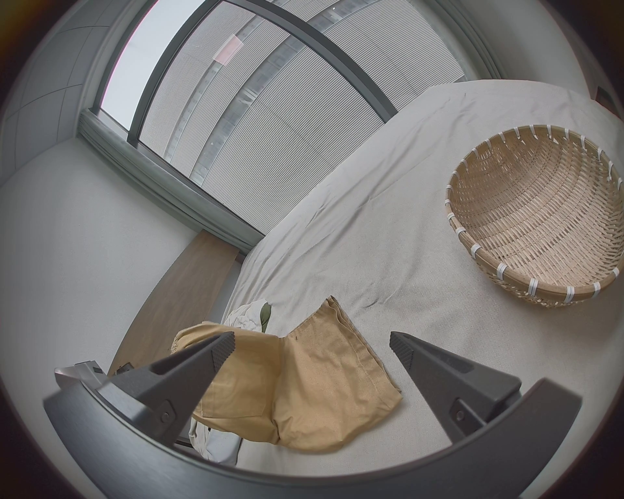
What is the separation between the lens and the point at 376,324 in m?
0.255

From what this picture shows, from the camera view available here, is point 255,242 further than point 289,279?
Yes

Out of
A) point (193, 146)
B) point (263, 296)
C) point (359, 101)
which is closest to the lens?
point (263, 296)

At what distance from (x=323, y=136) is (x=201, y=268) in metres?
1.307

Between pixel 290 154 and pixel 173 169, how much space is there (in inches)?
41.75

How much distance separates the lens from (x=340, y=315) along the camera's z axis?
12.31 inches

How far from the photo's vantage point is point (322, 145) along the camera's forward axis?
106.4cm

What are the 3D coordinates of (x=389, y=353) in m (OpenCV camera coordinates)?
(0.115, 0.151, 0.209)

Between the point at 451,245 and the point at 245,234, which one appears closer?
the point at 451,245

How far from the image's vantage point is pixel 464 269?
0.185 metres

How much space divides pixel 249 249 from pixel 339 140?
3.794ft

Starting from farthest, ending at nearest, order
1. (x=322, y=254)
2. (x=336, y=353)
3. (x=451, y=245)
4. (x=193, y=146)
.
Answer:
(x=193, y=146) > (x=322, y=254) > (x=336, y=353) > (x=451, y=245)

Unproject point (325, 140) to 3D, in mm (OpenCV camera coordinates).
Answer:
(98, -760, 1047)

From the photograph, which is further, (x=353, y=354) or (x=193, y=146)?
(x=193, y=146)

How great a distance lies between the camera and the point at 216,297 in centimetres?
107.8

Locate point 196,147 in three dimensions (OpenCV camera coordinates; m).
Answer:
(-0.921, -0.816, 1.056)

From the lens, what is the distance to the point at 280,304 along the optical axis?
1.753 feet

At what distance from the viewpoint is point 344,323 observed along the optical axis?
0.294 metres

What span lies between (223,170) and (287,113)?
0.660 m

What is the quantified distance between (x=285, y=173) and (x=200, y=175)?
2.454 feet

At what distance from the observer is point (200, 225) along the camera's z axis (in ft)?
4.241

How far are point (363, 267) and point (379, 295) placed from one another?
0.083 m

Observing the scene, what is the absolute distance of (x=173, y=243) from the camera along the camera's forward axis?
1.133 m
